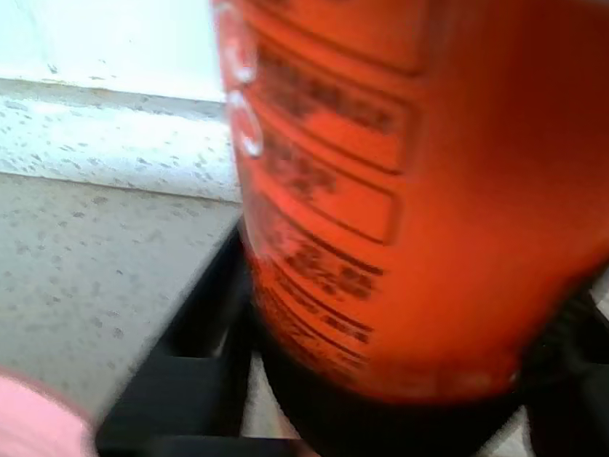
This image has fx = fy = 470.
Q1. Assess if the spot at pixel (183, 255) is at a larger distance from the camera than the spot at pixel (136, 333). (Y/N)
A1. Y

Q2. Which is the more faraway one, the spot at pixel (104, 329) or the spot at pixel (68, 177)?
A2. the spot at pixel (68, 177)

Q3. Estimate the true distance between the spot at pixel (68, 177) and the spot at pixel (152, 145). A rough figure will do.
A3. approx. 4 centimeters

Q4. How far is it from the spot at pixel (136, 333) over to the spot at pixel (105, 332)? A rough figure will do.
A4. approx. 1 centimeter

